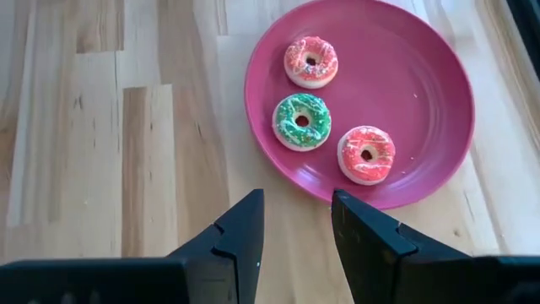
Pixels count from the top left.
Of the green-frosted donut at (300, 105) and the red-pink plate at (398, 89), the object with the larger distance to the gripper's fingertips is the red-pink plate.
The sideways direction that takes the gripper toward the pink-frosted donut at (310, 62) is right.
